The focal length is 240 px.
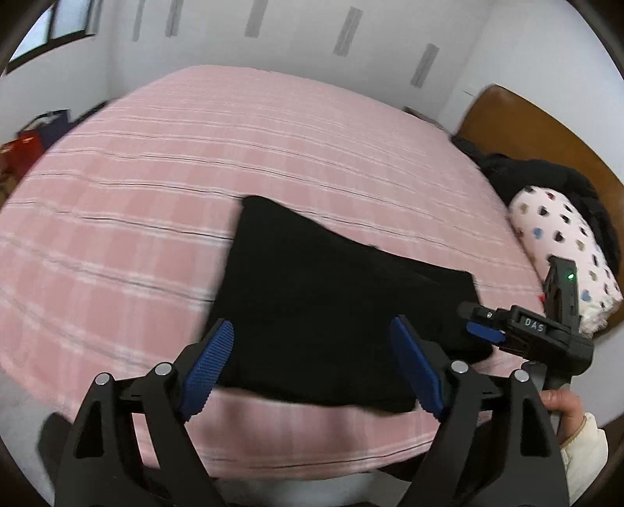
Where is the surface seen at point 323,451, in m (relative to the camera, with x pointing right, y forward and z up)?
(0.014, 0.183, -0.201)

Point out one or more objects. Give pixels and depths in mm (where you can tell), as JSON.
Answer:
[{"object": "pink checked bed", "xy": [156, 187], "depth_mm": 325}, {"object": "brown headboard", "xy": [545, 128]}]

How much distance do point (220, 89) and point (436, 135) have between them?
124.9cm

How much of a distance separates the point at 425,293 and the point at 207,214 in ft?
1.13

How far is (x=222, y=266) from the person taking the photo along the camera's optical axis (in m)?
0.28

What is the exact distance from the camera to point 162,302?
8.91 inches

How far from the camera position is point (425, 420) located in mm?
224

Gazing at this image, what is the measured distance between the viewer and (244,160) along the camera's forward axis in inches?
16.90

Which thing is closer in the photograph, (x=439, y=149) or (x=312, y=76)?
(x=439, y=149)

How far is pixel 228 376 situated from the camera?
0.655 feet

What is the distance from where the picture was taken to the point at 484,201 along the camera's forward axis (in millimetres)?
751

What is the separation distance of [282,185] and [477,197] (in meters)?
0.77

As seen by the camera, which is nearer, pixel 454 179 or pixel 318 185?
pixel 318 185

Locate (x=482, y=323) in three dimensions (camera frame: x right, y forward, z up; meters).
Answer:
(0.223, 0.241, -0.090)

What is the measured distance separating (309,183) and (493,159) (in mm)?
1145

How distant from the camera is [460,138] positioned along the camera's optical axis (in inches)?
49.30

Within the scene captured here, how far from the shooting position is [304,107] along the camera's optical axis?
74.2 centimetres

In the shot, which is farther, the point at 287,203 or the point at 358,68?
the point at 358,68
